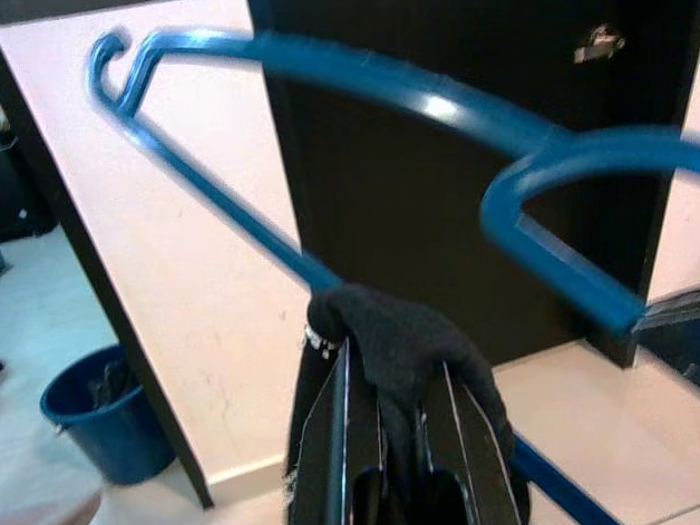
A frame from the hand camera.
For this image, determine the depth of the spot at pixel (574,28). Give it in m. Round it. 0.90 meters
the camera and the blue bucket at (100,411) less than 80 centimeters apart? no
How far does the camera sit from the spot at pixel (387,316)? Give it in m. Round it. 0.09 meters
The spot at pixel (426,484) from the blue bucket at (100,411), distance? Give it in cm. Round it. 111 centimeters
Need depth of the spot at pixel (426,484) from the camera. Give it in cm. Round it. 7 centimeters
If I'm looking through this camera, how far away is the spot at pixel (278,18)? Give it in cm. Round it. 73 centimeters
